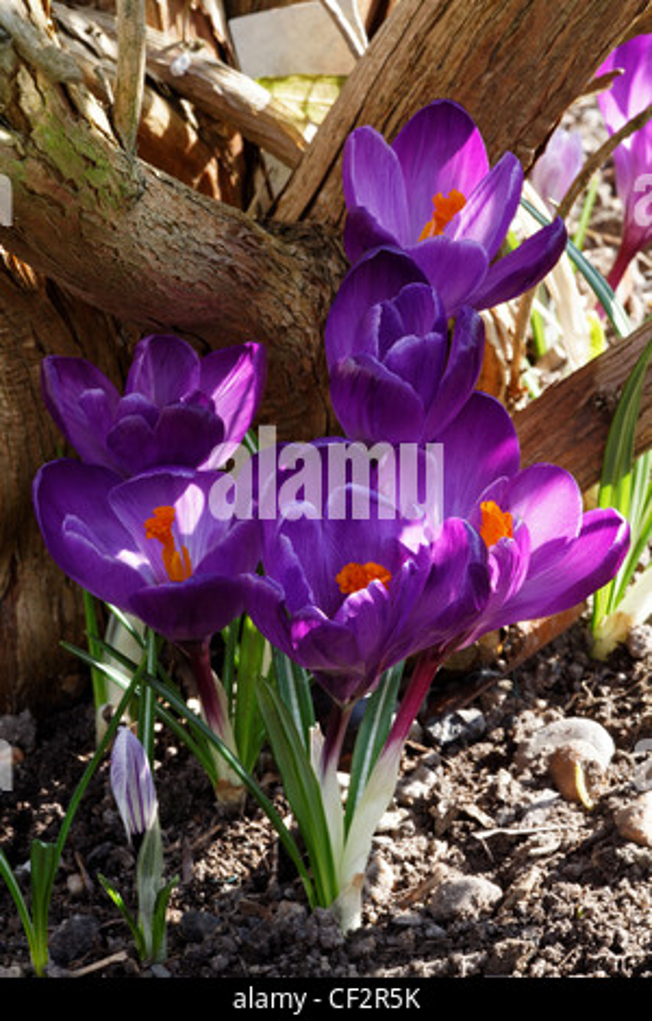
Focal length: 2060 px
Quick one: the unopened crocus bud near (133, 785) nearer the lens than the pebble near (563, 739)? Answer yes or no.
Yes.

Does the crocus petal near (85, 528) fall at a range of less than 9 inches from the camera? Answer yes or no.
No.

How far are the crocus petal near (85, 528) and the green leaf near (242, 776) from each other? Report lengths in inches.
3.0

Of the two, the flower stem near (216, 720) and the point at (261, 57), which is closest to the camera?
flower stem near (216, 720)

